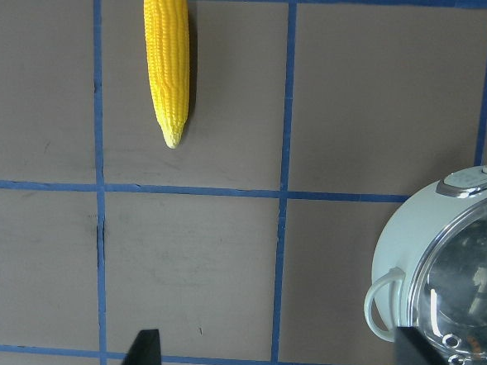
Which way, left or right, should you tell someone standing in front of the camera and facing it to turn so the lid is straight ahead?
left
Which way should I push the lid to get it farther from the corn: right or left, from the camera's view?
right
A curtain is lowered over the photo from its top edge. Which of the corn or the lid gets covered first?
the corn
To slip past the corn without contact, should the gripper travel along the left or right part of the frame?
right
